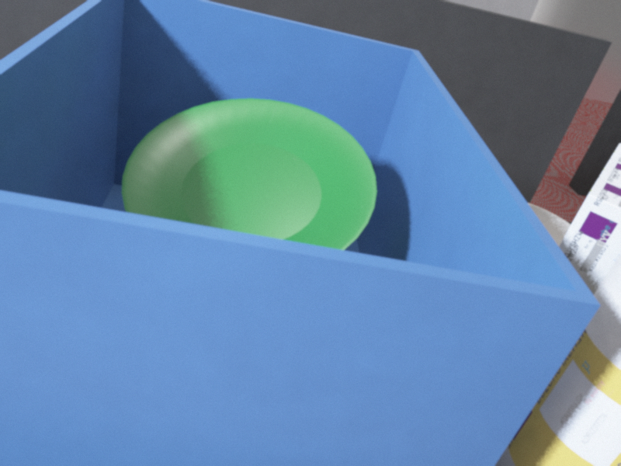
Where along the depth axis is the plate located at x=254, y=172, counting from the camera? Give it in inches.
18.1
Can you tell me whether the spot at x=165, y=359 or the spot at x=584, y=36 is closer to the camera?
spot at x=165, y=359
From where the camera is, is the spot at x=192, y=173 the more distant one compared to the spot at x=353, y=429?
yes
